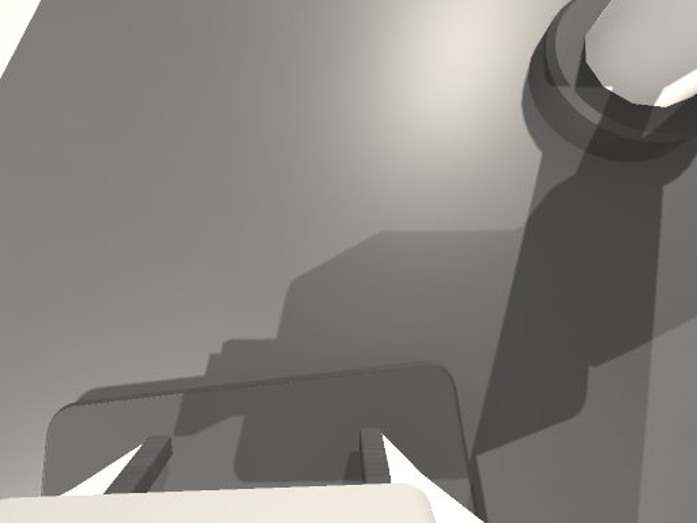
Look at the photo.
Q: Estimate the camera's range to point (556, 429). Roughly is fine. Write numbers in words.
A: one hundred forty-nine millimetres
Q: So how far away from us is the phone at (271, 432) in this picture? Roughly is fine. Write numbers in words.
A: one hundred forty millimetres
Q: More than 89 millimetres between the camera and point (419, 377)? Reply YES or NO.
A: YES
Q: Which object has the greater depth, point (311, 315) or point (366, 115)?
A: point (366, 115)
